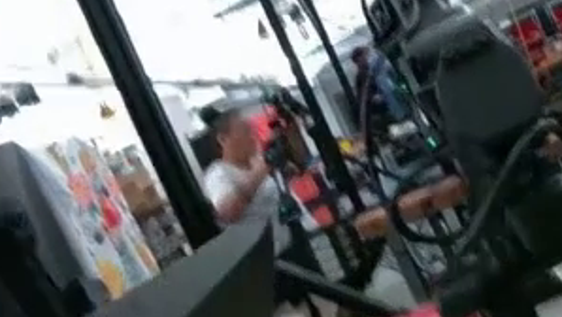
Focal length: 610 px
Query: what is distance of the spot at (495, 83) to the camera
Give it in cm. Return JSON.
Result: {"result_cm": 34.5}
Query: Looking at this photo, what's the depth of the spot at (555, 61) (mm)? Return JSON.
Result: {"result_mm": 4990}
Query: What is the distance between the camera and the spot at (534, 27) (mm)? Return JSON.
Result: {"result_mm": 5011}
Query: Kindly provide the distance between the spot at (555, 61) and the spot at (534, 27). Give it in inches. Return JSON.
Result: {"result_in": 13.7}
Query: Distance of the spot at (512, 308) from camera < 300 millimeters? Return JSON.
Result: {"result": false}
